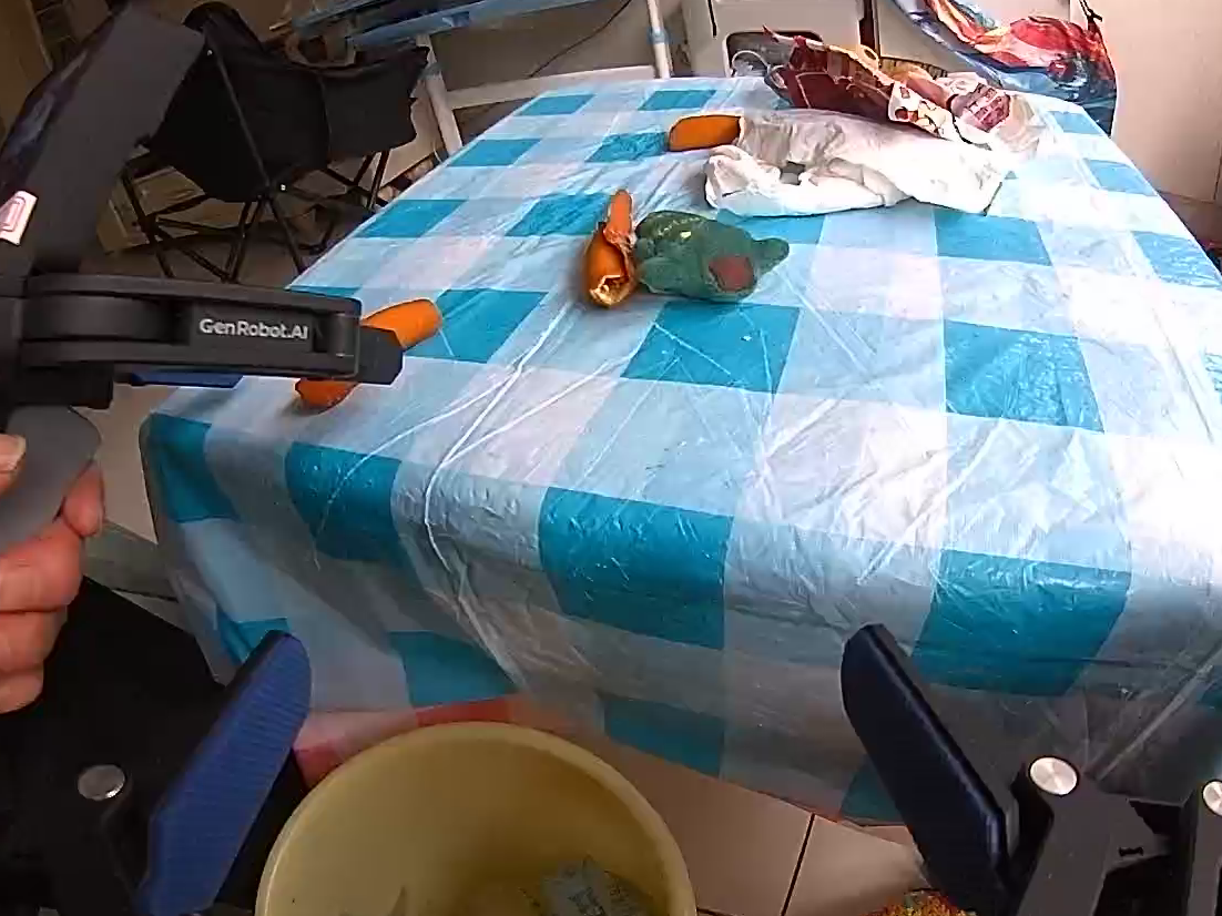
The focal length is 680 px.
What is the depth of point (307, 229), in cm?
167.4
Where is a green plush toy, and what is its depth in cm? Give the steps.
Pixel: (689, 255)
Edge pixels: (633, 247), (773, 267)
Size in the image = √((773 − 633)² + (267 − 247)²) = 141 px
True size ≈ 5.5 cm
Distance from the camera = focal length × true size / size in the image = 680 × 5.5 / 141 = 26.5 cm
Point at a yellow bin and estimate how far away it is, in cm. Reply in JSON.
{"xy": [368, 875], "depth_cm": 33.6}
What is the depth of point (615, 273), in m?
0.26
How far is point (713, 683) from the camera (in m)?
0.21
